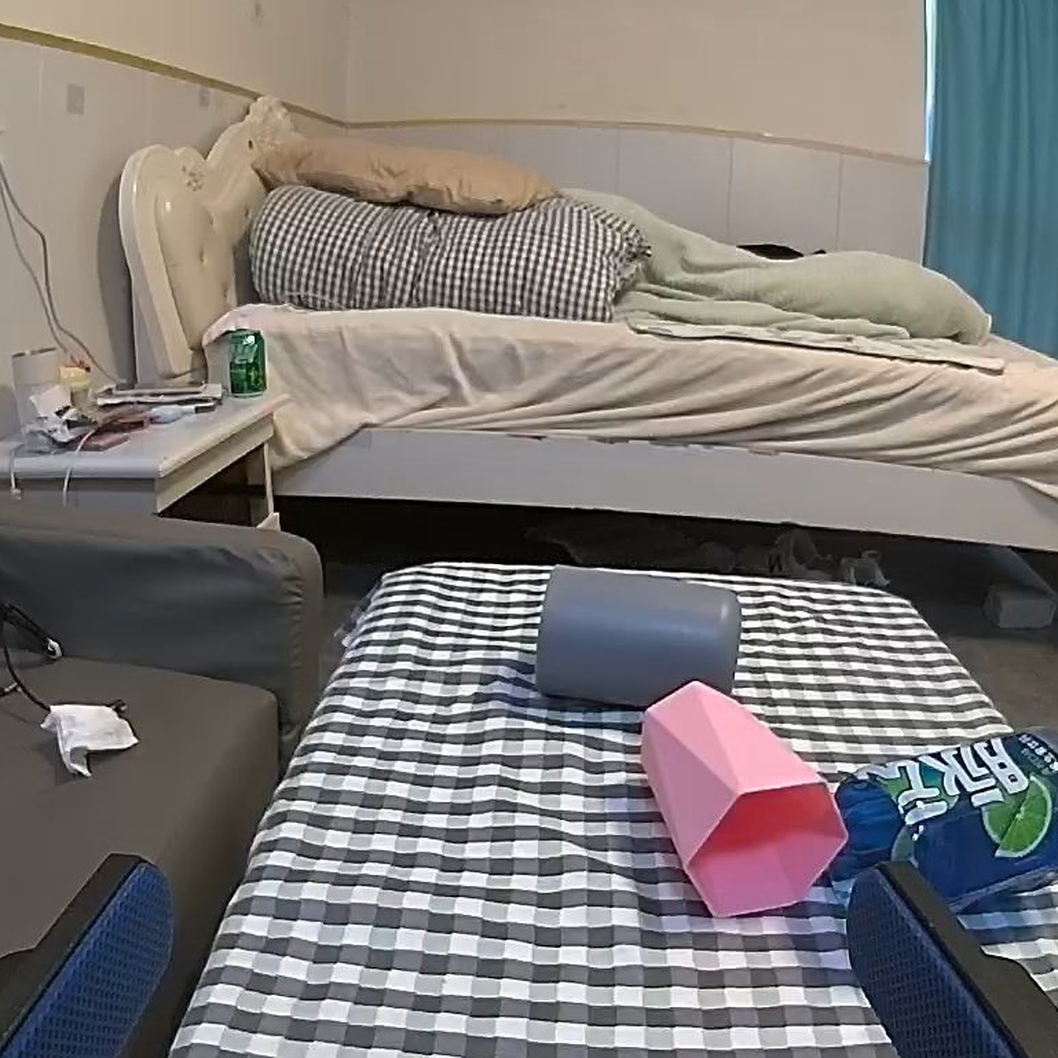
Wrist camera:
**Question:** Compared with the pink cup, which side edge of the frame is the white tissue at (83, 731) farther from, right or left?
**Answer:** right

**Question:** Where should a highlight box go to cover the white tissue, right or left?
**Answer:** left

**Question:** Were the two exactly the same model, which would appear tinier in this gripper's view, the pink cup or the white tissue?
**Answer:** the white tissue

